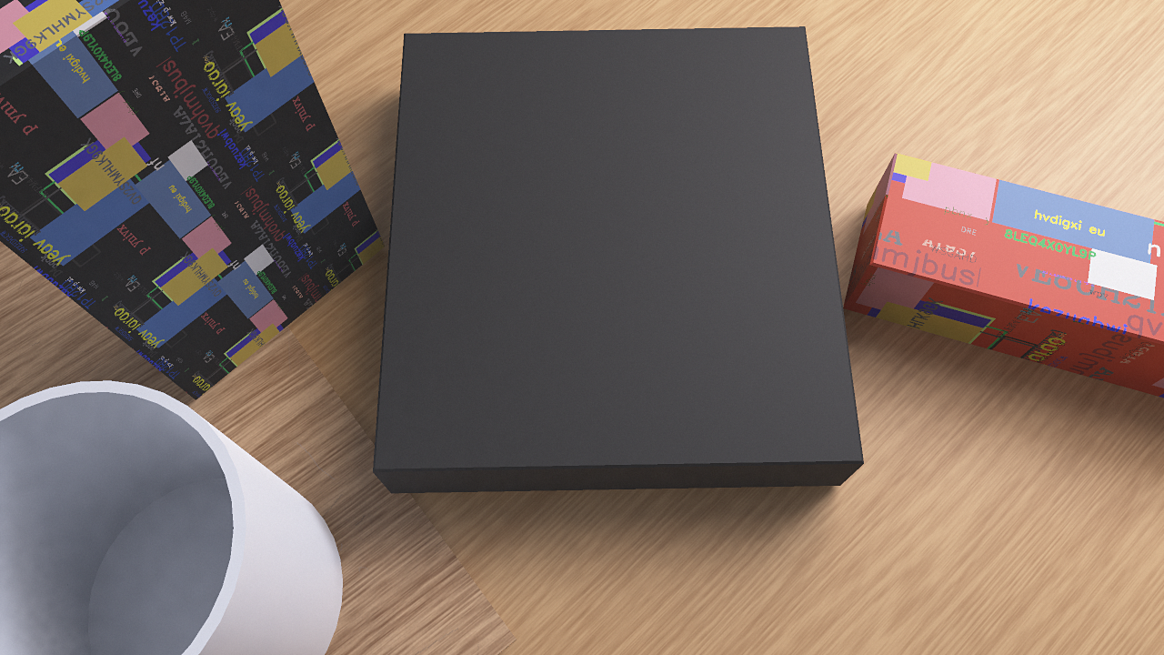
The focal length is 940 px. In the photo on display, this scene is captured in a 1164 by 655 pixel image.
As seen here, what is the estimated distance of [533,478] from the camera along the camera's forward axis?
0.305m

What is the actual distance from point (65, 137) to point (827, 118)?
0.908ft

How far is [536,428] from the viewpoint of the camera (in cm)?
29.8

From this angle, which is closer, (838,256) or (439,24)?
(838,256)

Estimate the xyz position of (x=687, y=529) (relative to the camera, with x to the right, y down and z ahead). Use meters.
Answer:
(0.036, 0.068, 0.318)

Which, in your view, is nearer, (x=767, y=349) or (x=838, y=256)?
(x=767, y=349)

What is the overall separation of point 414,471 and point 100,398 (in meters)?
0.093

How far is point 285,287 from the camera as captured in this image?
0.327m

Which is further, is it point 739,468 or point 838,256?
point 838,256

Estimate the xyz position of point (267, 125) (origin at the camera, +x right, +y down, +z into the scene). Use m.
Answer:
(-0.088, -0.057, 0.264)

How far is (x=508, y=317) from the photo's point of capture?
1.027ft

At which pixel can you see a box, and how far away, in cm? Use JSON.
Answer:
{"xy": [612, 267], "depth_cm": 32.0}

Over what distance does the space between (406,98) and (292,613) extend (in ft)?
0.610

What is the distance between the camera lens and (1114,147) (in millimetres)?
375

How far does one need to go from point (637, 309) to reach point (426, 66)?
0.126 meters

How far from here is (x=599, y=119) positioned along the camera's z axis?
1.125ft

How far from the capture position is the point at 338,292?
35.3 centimetres

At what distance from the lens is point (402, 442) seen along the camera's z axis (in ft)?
0.973
